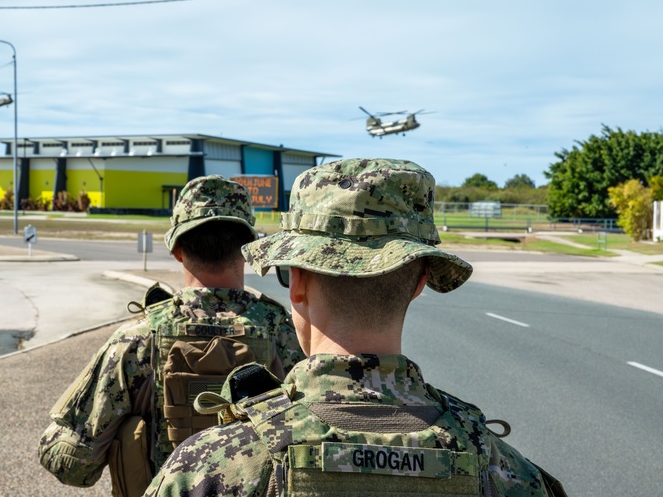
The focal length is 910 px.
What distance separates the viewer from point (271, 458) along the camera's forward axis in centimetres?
178

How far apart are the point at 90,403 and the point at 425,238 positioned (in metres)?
1.66

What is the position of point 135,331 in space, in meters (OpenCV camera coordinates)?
(-0.70, 0.30, 3.27)

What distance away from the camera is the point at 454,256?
2.00 metres

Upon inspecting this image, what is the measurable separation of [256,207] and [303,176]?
60834mm

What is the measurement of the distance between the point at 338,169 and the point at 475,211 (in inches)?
2769

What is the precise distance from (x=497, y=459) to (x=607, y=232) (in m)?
69.6

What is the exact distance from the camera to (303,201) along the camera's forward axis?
209 cm

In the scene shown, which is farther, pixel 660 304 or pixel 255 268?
pixel 660 304

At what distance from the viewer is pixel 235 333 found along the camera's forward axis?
10.9 ft

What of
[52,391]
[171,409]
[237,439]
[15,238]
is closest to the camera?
[237,439]

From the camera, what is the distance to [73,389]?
10.7 ft

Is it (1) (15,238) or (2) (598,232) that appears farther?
(2) (598,232)

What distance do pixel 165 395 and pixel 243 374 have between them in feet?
4.13

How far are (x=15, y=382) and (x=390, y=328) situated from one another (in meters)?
7.99

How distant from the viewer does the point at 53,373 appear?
31.9 feet

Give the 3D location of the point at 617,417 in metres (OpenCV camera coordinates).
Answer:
(2.55, 1.51, 8.06)

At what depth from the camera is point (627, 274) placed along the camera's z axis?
27.8 meters

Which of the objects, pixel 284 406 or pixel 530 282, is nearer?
pixel 284 406

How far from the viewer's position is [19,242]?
4052 cm

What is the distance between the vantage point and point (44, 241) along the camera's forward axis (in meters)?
42.0

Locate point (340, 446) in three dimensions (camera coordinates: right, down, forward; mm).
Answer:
(18, 386, 1773)

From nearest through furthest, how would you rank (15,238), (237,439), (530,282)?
(237,439) < (530,282) < (15,238)
